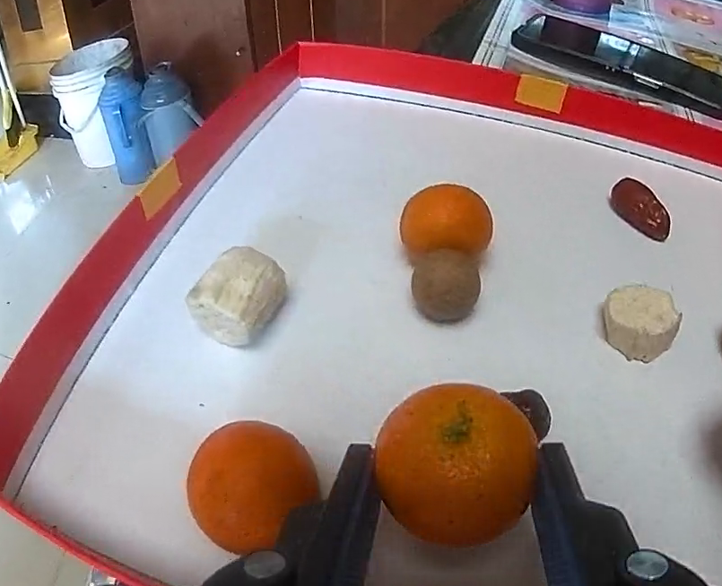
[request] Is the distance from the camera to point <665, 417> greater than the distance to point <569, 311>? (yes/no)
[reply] No
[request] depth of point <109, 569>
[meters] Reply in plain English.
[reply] Along the camera's viewing axis, point <109, 569> is 0.105 m out.
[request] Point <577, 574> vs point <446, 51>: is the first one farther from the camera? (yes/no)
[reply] No
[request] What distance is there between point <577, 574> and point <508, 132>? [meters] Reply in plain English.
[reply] The actual distance between point <577, 574> and point <508, 132> is close to 0.237 m.
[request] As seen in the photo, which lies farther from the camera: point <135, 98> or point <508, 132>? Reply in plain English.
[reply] Looking at point <135, 98> and point <508, 132>, the one further back is point <135, 98>.
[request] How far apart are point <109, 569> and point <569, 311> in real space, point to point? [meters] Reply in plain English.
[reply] Straight-line distance, point <109, 569> to point <569, 311>: 0.164 m.
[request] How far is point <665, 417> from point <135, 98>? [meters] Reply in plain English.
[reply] The vector from point <665, 417> to point <135, 98> has a length of 1.613 m.
